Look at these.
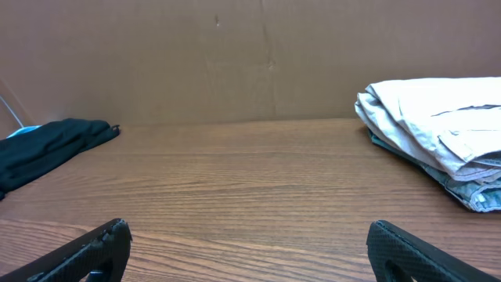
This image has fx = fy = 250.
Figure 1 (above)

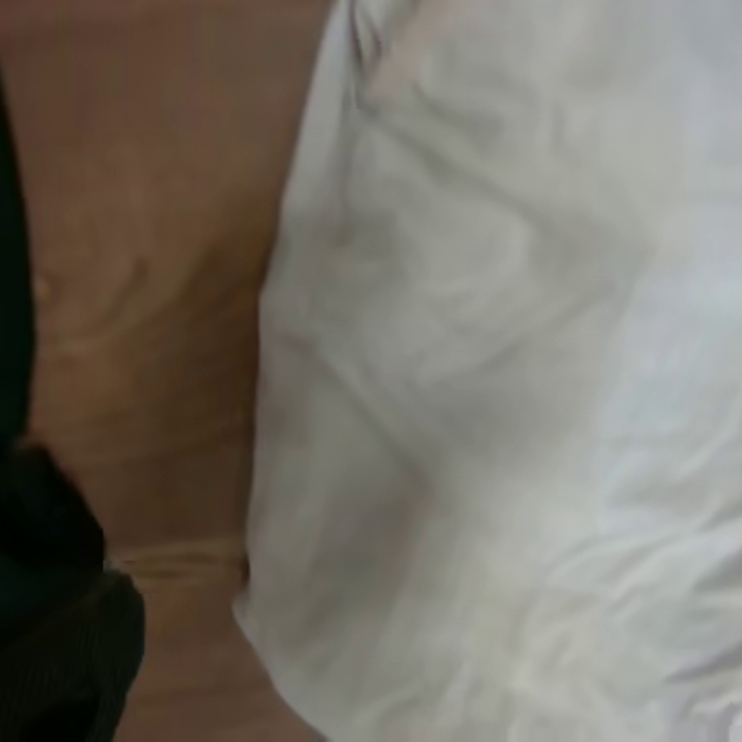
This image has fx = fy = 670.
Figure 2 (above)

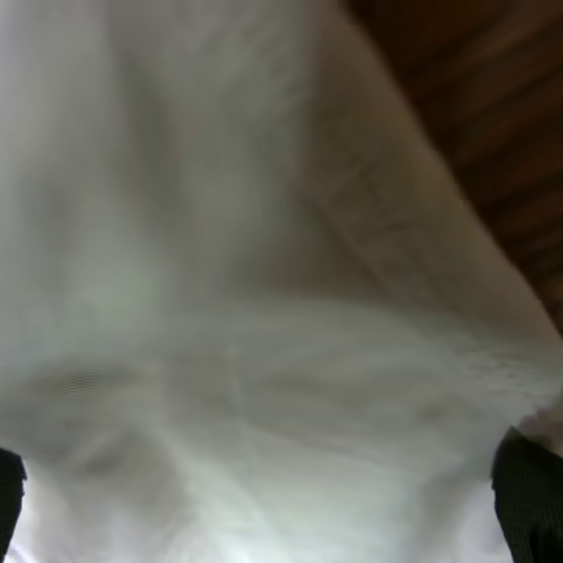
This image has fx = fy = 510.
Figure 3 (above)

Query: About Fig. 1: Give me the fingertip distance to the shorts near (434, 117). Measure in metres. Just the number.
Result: 0.355
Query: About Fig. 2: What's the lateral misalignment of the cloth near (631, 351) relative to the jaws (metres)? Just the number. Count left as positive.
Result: -0.070
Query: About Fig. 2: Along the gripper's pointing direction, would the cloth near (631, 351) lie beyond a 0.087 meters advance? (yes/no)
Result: yes
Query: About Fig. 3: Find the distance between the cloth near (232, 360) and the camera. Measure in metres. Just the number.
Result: 0.093
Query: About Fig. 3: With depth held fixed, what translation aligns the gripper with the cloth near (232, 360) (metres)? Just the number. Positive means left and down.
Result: [+0.005, -0.019]
